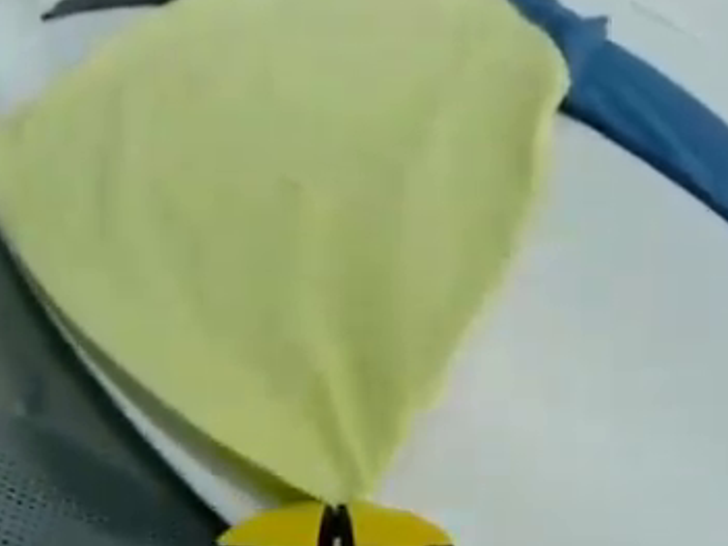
lens-to-spot at pixel 206,248 distance: 16.8 centimeters
camera-to-spot at pixel 320,266 distance: 16.0 centimeters
the spot at pixel 351,69 camera depth: 23.7 centimeters
the spot at pixel 453,376 range from camera: 13.7 centimeters
range to the spot at pixel 86,505: 11.9 centimeters
farther from lens, the spot at pixel 355,115 or the spot at pixel 527,366: the spot at pixel 355,115
